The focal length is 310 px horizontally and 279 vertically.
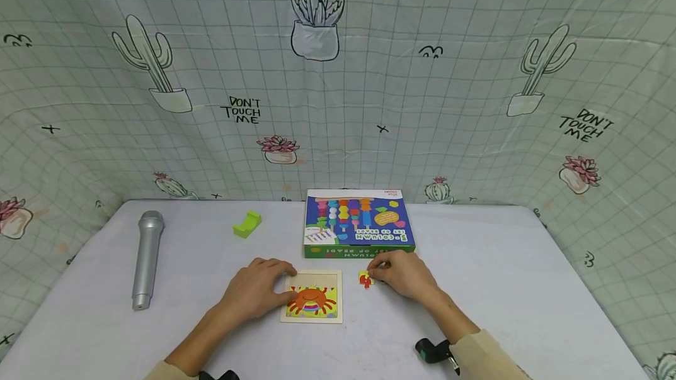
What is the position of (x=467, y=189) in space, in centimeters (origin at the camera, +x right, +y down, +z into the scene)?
(29.9, -0.1, 71.9)

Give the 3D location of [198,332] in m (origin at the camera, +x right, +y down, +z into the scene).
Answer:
(-0.196, 0.222, 0.433)

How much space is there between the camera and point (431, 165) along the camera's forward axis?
656 mm

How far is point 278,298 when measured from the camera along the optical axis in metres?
0.53

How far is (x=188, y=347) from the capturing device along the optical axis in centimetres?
41.4

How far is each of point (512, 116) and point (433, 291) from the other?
373 mm

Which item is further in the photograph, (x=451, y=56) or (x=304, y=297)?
(x=304, y=297)

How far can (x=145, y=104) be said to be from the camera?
50.8 centimetres

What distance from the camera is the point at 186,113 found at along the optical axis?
1.727ft

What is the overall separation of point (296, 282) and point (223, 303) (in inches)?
6.15

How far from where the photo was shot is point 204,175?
66.1 centimetres

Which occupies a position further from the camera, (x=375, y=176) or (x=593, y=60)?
(x=375, y=176)

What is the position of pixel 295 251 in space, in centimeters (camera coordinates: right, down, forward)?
(-9.1, 14.3, 65.2)

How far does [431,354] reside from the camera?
0.48 meters

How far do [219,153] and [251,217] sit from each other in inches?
6.73

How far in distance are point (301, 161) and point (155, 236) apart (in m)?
0.34

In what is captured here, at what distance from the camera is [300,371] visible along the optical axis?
485 mm

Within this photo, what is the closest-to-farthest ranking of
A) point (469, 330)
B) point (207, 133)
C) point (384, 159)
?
point (469, 330), point (207, 133), point (384, 159)

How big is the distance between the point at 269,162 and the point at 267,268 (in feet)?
0.80

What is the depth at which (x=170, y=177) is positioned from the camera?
2.149 ft

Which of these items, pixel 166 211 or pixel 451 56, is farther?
pixel 166 211

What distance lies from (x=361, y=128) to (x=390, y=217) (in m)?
0.22

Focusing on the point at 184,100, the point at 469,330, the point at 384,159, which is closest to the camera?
the point at 469,330
